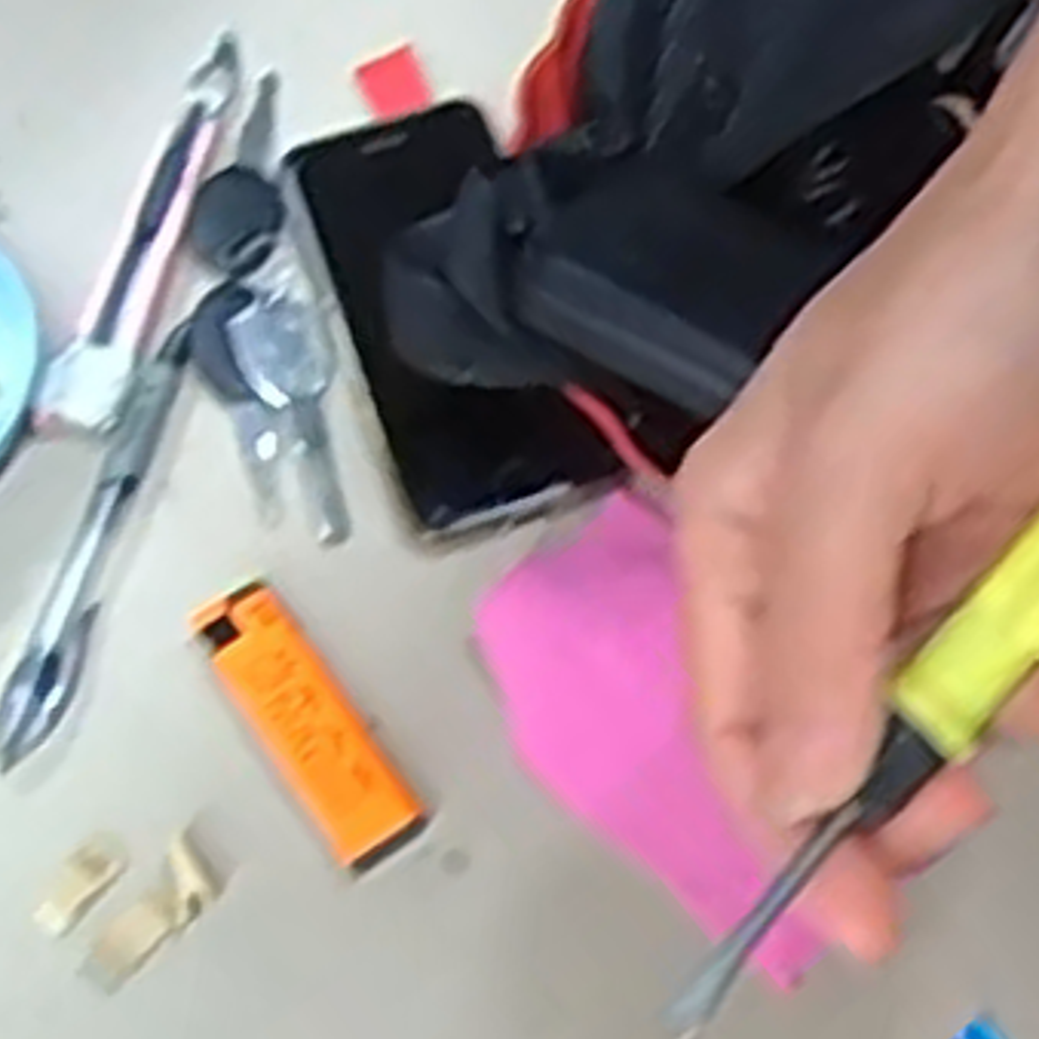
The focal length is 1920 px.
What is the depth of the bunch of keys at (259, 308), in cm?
56.3
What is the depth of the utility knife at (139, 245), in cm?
56.7
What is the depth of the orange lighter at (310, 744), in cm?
49.7
